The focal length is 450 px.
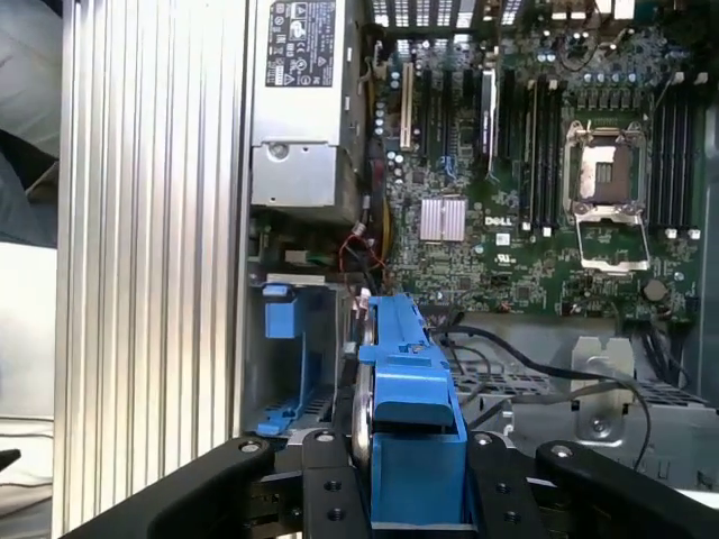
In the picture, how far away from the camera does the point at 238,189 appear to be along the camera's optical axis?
1.082ft

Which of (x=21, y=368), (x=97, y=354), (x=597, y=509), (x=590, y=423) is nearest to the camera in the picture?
(x=597, y=509)

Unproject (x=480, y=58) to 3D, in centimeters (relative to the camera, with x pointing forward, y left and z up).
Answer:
(45.5, -12.5, 22.3)

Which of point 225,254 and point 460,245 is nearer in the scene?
point 460,245

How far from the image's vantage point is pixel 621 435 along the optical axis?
0.36 meters

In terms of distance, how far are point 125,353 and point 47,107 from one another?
1.746ft

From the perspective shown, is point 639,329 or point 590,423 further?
point 639,329

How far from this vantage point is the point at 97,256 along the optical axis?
52.9 cm

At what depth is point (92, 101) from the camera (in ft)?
1.74

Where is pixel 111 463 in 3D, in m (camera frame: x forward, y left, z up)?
(0.529, 0.297, -0.225)

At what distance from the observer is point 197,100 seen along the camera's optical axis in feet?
1.67

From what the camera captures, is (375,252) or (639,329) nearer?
(375,252)

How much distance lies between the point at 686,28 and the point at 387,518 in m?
0.54

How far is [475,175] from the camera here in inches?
17.87

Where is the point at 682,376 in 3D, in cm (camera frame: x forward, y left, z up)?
(44.8, -33.0, -10.3)

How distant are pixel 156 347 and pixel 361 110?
35.5cm

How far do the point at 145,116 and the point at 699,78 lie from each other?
580 mm

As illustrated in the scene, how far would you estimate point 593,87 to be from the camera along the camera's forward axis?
0.44 m

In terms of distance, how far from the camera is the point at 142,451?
523 mm

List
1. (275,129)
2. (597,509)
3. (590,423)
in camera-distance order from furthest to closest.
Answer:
(590,423), (275,129), (597,509)

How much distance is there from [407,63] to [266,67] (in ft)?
0.59

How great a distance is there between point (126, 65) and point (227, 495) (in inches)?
22.52

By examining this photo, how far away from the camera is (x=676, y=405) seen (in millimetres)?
361
